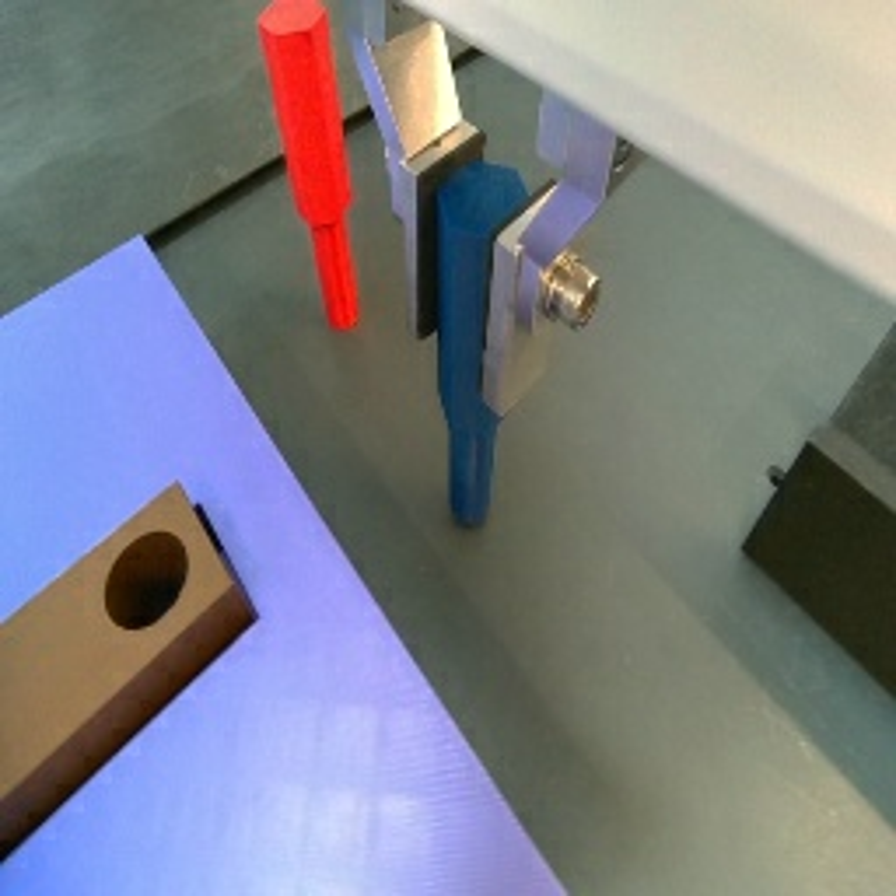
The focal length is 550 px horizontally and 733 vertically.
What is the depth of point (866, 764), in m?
0.162
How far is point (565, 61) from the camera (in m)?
0.073
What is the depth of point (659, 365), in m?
0.236
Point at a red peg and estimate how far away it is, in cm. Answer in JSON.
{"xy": [295, 33], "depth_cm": 17.3}
